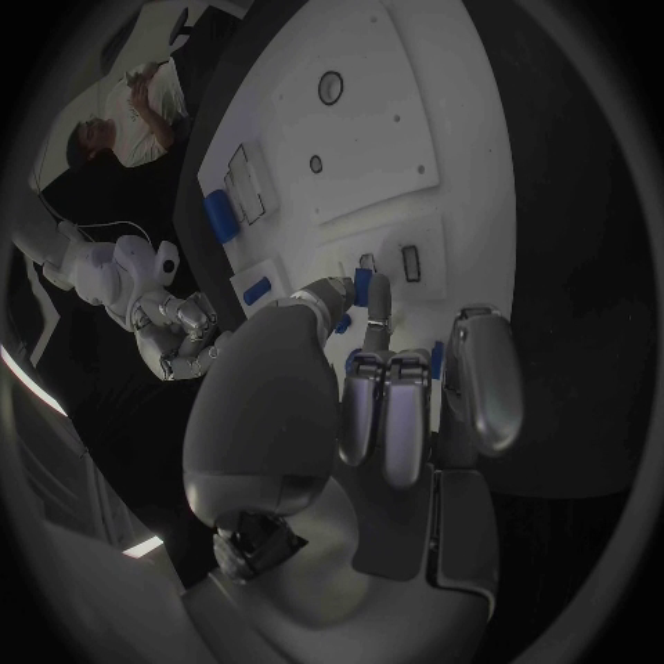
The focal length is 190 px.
Question: As seen in the photo, which lies farther from the camera: the surface at (404, 163) or the surface at (210, 238)?
Answer: When the surface at (404, 163) and the surface at (210, 238) are compared by camera distance, the farther is the surface at (210, 238).

Question: Which sits closer to the camera, the white task board @ (375, 139) or the surface at (274, 216), in this frame?
Answer: In this photo, of the white task board @ (375, 139) and the surface at (274, 216), the one closer to the camera is the white task board @ (375, 139).

Question: Depth reading at the surface at (194, 226)? (Unit: cm)
Answer: The camera is separated from the surface at (194, 226) by 33.0 centimetres.

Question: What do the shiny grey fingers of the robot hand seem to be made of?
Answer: Metal or metallic-coated plastic

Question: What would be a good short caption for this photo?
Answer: Robot hand placing a blue block

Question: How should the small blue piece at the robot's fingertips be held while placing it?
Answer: Gently pinched and kept upright

Question: is the surface at (282, 260) more distant from the lens than the surface at (336, 177)
Return a boolean.
Answer: True

